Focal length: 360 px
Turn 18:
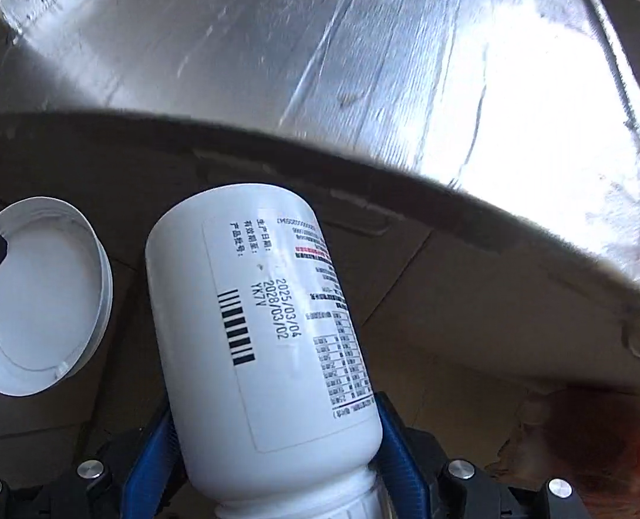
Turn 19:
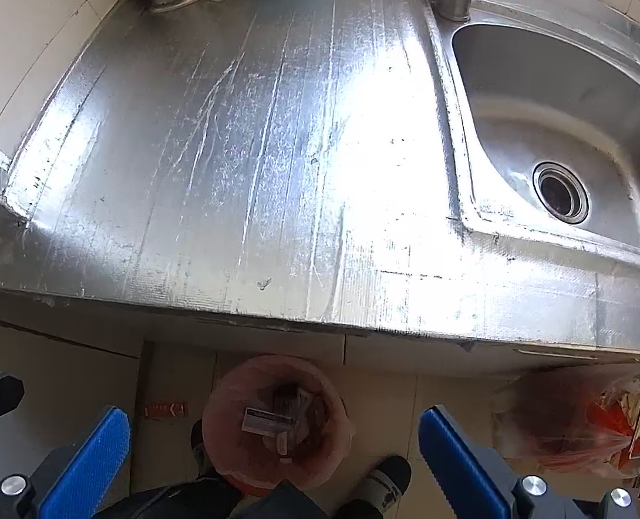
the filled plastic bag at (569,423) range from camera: 40.7 cm
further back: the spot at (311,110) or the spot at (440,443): the spot at (311,110)
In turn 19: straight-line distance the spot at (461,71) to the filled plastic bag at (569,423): 53.7 cm
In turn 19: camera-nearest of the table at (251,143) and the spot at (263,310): the spot at (263,310)
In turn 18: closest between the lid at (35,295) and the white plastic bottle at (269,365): the white plastic bottle
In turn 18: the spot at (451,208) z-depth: 12.8 cm
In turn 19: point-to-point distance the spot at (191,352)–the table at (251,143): 88.6 cm
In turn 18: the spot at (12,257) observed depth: 12.8 cm
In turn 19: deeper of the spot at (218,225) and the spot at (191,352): the spot at (191,352)
